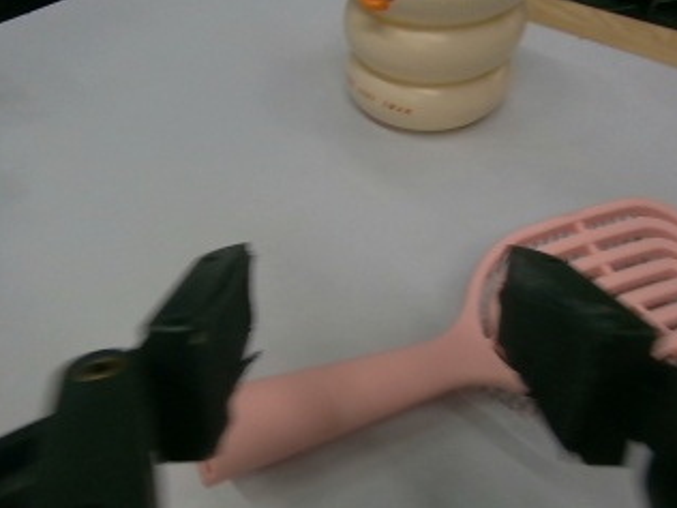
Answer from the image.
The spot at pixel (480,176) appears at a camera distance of 25.7 cm.
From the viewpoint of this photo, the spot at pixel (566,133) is 27.7 cm away.
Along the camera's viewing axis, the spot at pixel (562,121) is 28.4 cm out.
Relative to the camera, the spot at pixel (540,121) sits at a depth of 28.5 cm.
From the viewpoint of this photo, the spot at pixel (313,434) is 15.5 cm away.
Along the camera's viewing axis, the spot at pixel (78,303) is 21.6 cm out.
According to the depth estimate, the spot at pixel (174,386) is 6.9 cm from the camera.
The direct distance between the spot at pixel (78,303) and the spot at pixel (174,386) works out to 17.7 cm.
